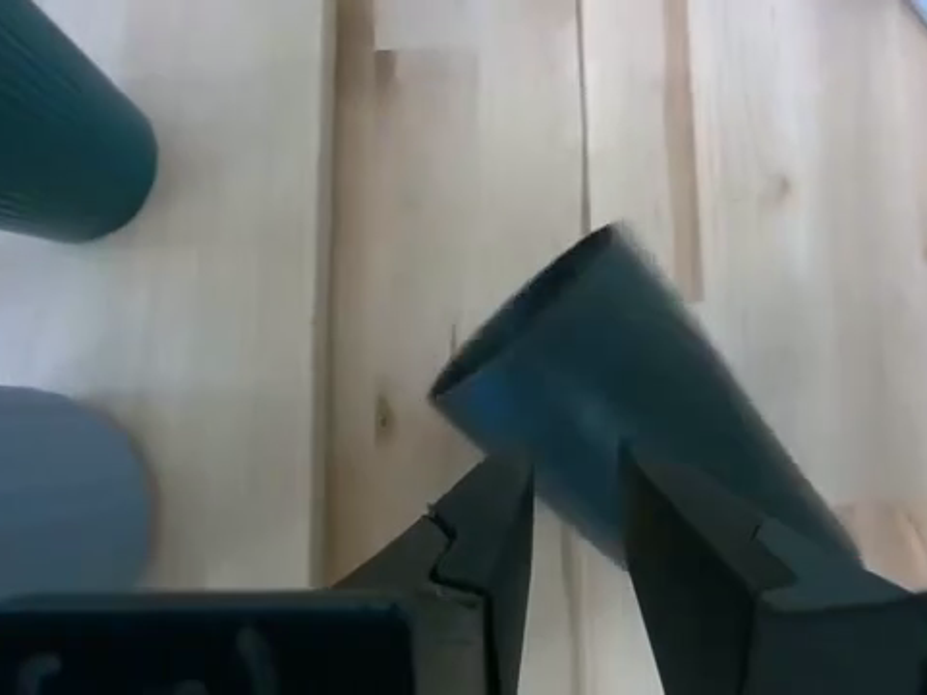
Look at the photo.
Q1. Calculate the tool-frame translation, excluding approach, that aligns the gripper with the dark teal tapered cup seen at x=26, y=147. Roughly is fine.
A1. 14 cm to the left, then 5 cm up

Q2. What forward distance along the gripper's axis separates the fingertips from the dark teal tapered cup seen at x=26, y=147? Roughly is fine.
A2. 7 cm

